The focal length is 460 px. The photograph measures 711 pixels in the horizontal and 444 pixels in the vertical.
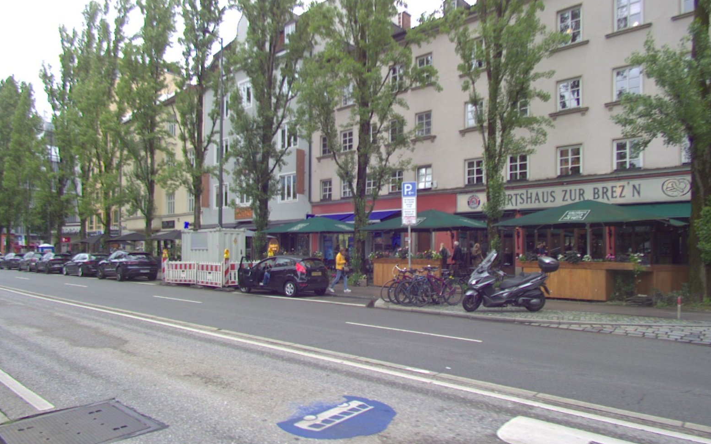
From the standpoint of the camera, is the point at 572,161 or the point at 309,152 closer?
the point at 572,161

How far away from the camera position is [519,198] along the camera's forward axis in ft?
72.7

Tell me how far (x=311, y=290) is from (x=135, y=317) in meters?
6.79

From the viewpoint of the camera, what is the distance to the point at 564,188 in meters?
20.9

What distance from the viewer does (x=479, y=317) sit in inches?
431

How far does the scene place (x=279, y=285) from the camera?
1602 centimetres

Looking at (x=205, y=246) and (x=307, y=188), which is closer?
(x=205, y=246)

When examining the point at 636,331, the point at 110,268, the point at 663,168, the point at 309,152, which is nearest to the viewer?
the point at 636,331

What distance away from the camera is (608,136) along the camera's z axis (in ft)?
64.9

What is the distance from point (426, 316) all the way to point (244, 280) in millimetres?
7326

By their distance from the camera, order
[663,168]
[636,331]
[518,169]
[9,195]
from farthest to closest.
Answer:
[9,195], [518,169], [663,168], [636,331]

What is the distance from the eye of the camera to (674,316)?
10756 mm

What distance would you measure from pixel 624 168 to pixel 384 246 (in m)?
20.1

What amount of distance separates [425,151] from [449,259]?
6369mm

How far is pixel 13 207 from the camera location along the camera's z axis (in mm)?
60564

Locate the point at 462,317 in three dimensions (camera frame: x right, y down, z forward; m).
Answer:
(2.60, 2.28, 11.11)

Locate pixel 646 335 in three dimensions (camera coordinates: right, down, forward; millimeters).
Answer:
(5624, 2138, 8815)

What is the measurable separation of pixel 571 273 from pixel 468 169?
453 inches

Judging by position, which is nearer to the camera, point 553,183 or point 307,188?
point 553,183

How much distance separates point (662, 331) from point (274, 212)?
28.0 m

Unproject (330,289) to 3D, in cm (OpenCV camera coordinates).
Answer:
(-93, 246, 1723)

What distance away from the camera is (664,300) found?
33.0 ft

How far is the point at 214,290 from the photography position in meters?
19.3
